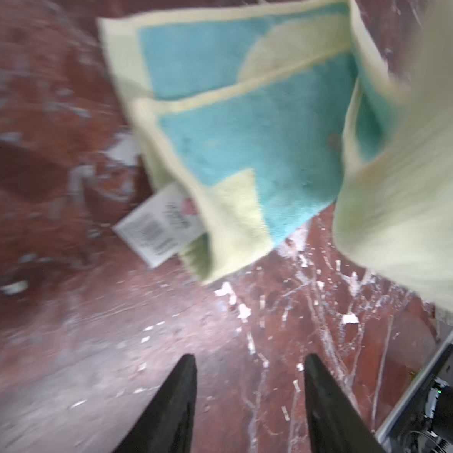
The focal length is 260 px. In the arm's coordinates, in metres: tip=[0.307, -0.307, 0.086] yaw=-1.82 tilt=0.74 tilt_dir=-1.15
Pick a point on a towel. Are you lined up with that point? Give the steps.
Towel: at (260, 97)
Spot straight below the gripper: (173, 309)
Error right in the image: about 0.057 m
Error up in the image: about 0.127 m
Image right, in the arm's axes = (cos(yaw), sin(yaw)) = (cos(-1.82), sin(-1.82)) = (-0.247, -0.969)
Image up, in the arm's axes = (-sin(yaw), cos(yaw)) = (0.969, -0.247)
Move = error right * image right + error up * image up = 0.057 * (-0.247, -0.969) + 0.127 * (0.969, -0.247) = (0.109, -0.087) m
Goal = tip + move = (0.307, -0.307) + (0.109, -0.087) = (0.416, -0.394) m
Length of the move = sqrt(0.109^2 + (-0.087)^2) = 0.139 m
Lined up (within 0.02 m)? 0.139 >= 0.02, so no
